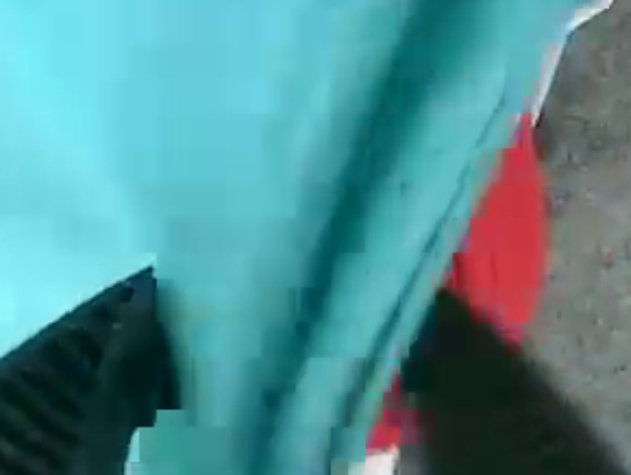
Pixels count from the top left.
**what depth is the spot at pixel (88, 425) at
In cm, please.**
About 10.3 cm from the camera.

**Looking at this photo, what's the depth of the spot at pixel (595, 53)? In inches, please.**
9.1 in from the camera.

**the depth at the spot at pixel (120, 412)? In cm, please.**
Roughly 11.2 cm.

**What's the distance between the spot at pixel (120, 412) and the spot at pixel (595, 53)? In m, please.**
Looks like 0.159 m.

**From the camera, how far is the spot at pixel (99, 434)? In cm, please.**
Approximately 10.3 cm.

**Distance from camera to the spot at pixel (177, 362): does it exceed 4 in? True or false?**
True

